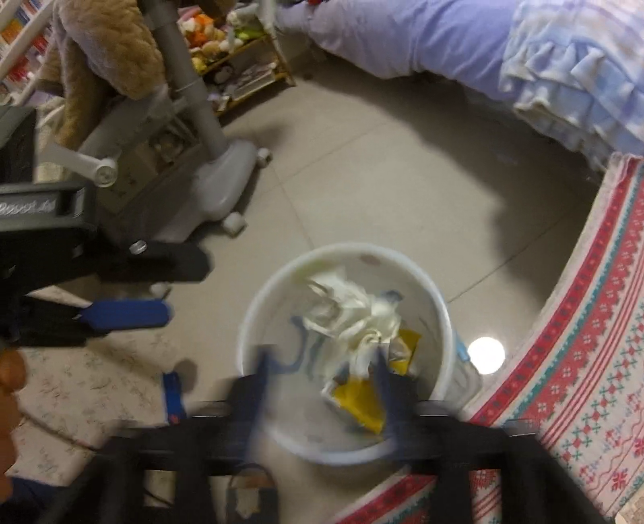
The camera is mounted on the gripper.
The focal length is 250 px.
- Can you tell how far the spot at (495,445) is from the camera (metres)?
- 0.056 metres
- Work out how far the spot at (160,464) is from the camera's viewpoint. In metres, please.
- 0.050 metres
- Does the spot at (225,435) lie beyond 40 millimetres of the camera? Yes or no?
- yes
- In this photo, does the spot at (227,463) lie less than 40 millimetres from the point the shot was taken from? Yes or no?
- no
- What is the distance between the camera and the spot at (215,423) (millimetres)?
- 70 millimetres
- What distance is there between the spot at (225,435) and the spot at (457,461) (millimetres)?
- 67 millimetres
